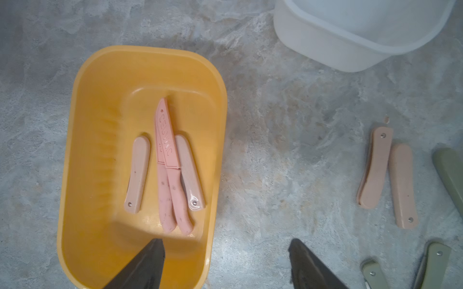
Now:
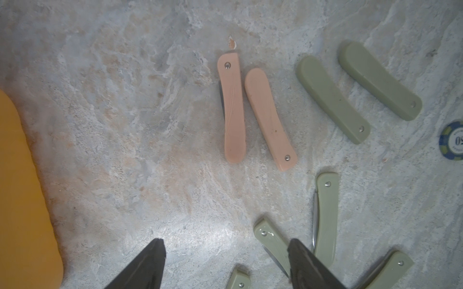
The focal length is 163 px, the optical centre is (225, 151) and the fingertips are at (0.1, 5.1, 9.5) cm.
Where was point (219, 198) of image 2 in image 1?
[340, 230]
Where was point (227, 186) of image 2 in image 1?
[349, 223]
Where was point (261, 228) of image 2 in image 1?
[371, 268]
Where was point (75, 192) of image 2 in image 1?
[232, 185]
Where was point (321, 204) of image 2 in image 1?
[428, 269]
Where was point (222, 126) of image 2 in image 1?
[360, 176]
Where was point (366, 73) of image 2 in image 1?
out of view
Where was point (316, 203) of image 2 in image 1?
[423, 265]
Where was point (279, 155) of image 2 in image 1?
[404, 215]
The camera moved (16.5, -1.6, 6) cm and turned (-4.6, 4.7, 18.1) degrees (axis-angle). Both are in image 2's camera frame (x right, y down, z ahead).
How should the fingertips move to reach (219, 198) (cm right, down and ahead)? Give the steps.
Match in image 1: (340, 230)
Lens distortion: small
Without the rotation = (340, 230) rotated by (4.6, -4.7, -18.1) degrees = (334, 177)
Parallax in x = 334 − 219 = 115 px
Pixels from centre = 334 − 225 = 109 px
Depth = (focal length × move right − pixels from centre × move ahead) / parallax = (163 × 16.5 − 109 × 6) / 115 = (2689.5 − 654) / 115 = 2035.5 / 115 = 17.7 cm
Right of the camera ≈ -0.6 cm
Down from the camera ≈ 4.8 cm
From the fingertips = (right, down, depth) − fingertips = (-0.6, 4.8, 17.7) − (0.1, 5.1, 9.5) = (-0.7, -0.3, 8.2) cm
Between the fingers? no
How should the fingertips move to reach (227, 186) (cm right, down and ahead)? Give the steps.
Match in image 1: (349, 223)
Lens distortion: small
Without the rotation = (349, 223) rotated by (4.6, -4.7, -18.1) degrees = (340, 168)
Parallax in x = 340 − 227 = 113 px
Pixels from centre = 340 − 225 = 115 px
Depth = (focal length × move right − pixels from centre × move ahead) / parallax = (163 × 16.5 − 115 × 6) / 113 = (2689.5 − 690) / 113 = 1999.5 / 113 = 17.7 cm
Right of the camera ≈ 0.2 cm
Down from the camera ≈ 3.5 cm
From the fingertips = (right, down, depth) − fingertips = (0.2, 3.5, 17.7) − (0.1, 5.1, 9.5) = (0.1, -1.6, 8.2) cm
Between the fingers? no
